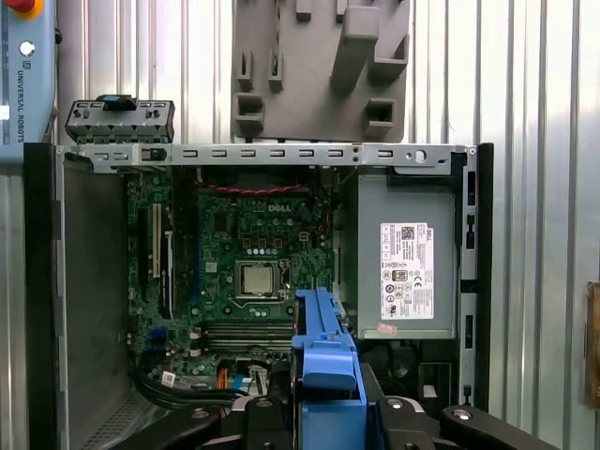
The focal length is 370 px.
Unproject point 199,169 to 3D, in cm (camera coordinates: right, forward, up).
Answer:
(-8.5, 31.2, 5.1)

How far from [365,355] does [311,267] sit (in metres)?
0.127

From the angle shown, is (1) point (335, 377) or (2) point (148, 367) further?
(2) point (148, 367)

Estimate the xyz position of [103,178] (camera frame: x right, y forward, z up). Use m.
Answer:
(-0.205, 0.383, 0.053)

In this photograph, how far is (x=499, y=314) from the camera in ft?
1.505

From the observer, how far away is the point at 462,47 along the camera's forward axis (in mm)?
449

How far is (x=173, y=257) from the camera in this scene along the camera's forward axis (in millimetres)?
367

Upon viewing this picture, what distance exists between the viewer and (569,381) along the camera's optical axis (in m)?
0.461

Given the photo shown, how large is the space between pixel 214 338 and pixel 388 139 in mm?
316

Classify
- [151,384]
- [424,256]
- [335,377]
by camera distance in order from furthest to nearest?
[151,384] > [424,256] > [335,377]

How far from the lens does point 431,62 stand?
45.0 centimetres

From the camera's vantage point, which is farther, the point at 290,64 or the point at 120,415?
the point at 290,64

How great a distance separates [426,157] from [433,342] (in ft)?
0.499

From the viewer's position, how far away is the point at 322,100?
0.443 metres

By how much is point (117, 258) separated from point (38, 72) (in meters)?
0.224

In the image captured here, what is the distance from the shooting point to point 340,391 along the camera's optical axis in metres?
0.126

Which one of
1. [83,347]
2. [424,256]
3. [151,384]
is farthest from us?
[151,384]

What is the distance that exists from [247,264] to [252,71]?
0.744 feet

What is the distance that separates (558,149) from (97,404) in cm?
59.9

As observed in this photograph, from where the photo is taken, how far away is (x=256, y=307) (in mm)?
439

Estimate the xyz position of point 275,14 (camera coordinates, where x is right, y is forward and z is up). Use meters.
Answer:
(-0.030, 0.438, 0.256)

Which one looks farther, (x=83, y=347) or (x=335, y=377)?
(x=83, y=347)

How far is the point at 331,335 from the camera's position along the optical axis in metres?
0.157
